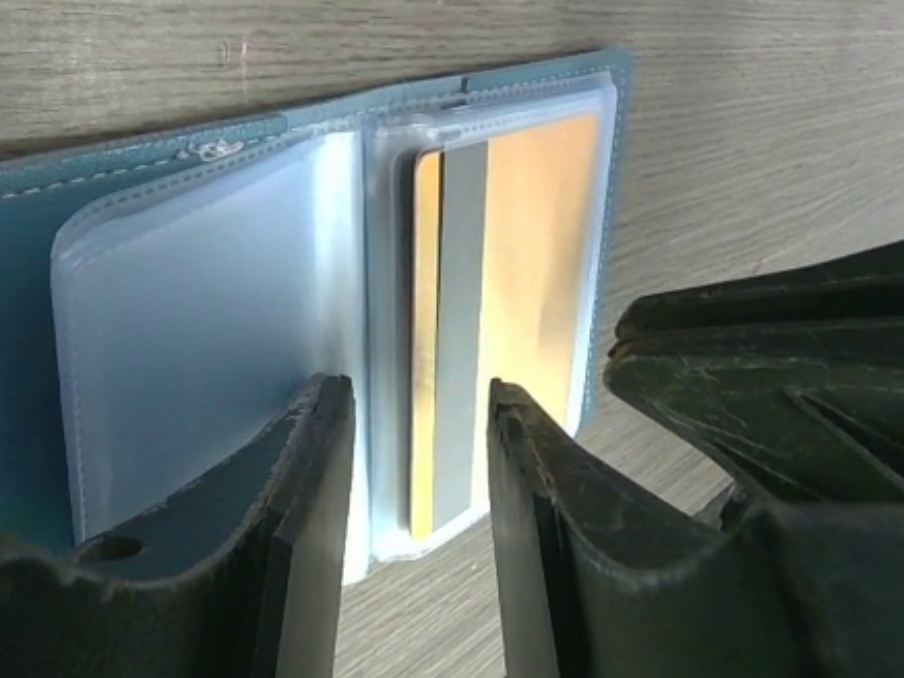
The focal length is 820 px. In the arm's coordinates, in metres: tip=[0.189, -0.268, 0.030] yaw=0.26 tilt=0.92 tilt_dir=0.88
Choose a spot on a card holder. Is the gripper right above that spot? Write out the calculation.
Card holder: pixel (104, 311)
Where the gripper would land: (381, 383)
Error right in the image ≈ -0.051 m
Error up in the image ≈ 0.030 m
Image right, in the arm's axes = (cos(yaw), sin(yaw)) = (cos(0.26), sin(0.26)) = (0.966, 0.257)
Image up, in the arm's axes = (-sin(yaw), cos(yaw)) = (-0.257, 0.966)
Move = error right · image right + error up · image up = -0.051 · (0.966, 0.257) + 0.030 · (-0.257, 0.966) = (-0.057, 0.016) m
New position = tip + move = (0.189, -0.268) + (-0.057, 0.016) = (0.132, -0.252) m
Length of the move = √((-0.057)² + 0.016²) = 0.059 m
Lined up (within 0.02 m)? 0.059 ≥ 0.02, so no
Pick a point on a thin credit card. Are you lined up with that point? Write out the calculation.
Thin credit card: pixel (503, 203)
Where the gripper would land: (381, 383)
Error right in the image ≈ 0.030 m
Error up in the image ≈ 0.029 m
Image right, in the arm's axes = (cos(yaw), sin(yaw)) = (cos(0.26), sin(0.26)) = (0.966, 0.257)
Image up, in the arm's axes = (-sin(yaw), cos(yaw)) = (-0.257, 0.966)
Move = error right · image right + error up · image up = 0.030 · (0.966, 0.257) + 0.029 · (-0.257, 0.966) = (0.022, 0.036) m
New position = tip + move = (0.189, -0.268) + (0.022, 0.036) = (0.211, -0.232) m
Length of the move = √(0.022² + 0.036²) = 0.042 m
Lined up (within 0.02 m)? 0.042 ≥ 0.02, so no
